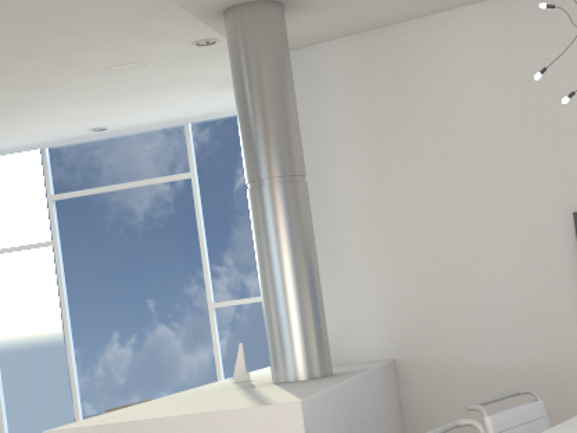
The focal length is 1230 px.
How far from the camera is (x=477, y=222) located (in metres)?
4.89

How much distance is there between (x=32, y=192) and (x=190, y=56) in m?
2.58

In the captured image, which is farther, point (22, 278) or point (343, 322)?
point (22, 278)

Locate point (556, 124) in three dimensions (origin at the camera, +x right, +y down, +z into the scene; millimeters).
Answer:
(1027, -351, 4740)

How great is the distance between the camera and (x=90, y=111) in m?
7.15

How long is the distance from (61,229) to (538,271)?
4.24 metres

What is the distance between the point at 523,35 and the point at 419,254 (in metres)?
0.96

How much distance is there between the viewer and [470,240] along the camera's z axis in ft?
16.1

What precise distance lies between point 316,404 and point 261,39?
1.51m

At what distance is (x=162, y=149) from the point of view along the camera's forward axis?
8.06 metres

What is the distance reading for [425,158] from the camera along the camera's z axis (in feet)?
16.4

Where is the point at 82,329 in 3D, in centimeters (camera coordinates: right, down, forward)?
(-137, 75, 812)

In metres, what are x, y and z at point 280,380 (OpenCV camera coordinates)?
(-0.03, 0.58, 4.33)

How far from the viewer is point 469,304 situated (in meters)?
4.90

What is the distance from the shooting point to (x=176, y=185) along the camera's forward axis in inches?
316

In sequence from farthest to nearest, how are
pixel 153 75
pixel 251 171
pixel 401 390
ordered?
pixel 153 75 > pixel 401 390 > pixel 251 171

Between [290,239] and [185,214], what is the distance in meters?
3.73

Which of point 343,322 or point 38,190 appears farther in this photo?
point 38,190

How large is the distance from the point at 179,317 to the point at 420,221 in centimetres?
329

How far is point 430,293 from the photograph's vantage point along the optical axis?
498 centimetres

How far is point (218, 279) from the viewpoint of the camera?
7937mm

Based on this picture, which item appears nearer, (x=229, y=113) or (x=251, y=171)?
(x=251, y=171)

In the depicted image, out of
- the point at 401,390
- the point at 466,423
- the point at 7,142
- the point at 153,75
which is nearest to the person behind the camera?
the point at 466,423
